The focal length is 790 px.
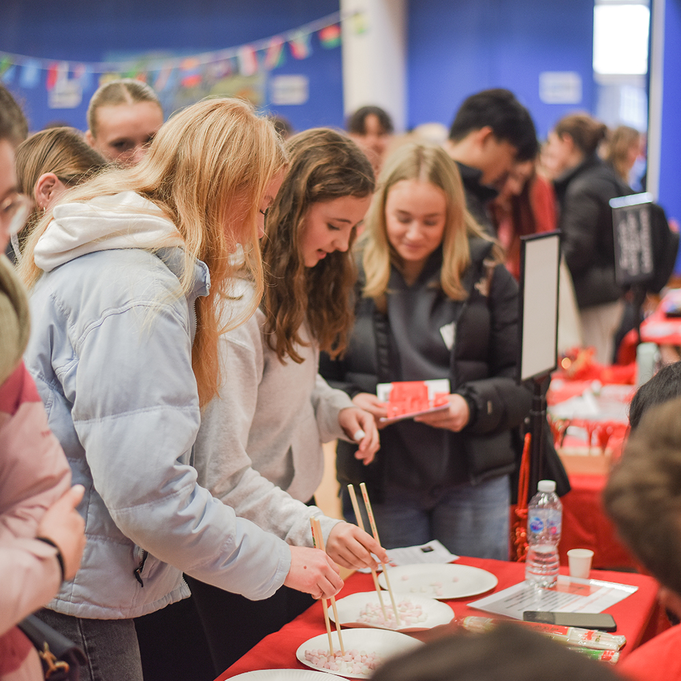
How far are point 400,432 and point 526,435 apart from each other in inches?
14.7

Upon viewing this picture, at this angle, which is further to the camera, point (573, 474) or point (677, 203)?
point (677, 203)

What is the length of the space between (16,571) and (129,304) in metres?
0.47

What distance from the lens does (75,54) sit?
9156 mm

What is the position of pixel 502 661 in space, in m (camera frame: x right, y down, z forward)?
(0.11, 0.23, 0.56)

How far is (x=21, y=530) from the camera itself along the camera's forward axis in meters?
0.88

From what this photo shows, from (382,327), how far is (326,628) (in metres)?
1.00

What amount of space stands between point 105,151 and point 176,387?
1.78m

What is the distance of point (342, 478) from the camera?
2420mm

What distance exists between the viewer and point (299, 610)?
6.23 feet

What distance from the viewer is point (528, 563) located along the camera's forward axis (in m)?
1.85

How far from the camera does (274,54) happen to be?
903 cm

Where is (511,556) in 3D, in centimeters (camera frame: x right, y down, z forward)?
(47, 59, 217)

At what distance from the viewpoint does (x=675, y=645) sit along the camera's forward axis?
1.05 meters

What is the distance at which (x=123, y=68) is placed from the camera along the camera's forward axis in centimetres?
912

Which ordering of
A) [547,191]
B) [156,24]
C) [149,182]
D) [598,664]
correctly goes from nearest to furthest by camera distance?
[598,664] → [149,182] → [547,191] → [156,24]

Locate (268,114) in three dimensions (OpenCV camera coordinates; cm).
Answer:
(-15, -47, 164)

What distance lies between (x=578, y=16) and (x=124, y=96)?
6.99m

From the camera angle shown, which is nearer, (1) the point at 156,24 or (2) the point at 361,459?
(2) the point at 361,459

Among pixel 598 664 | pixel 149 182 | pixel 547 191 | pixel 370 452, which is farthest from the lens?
pixel 547 191

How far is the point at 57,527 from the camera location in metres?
0.90

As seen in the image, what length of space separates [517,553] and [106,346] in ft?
4.37

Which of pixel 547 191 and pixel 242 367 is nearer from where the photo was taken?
pixel 242 367
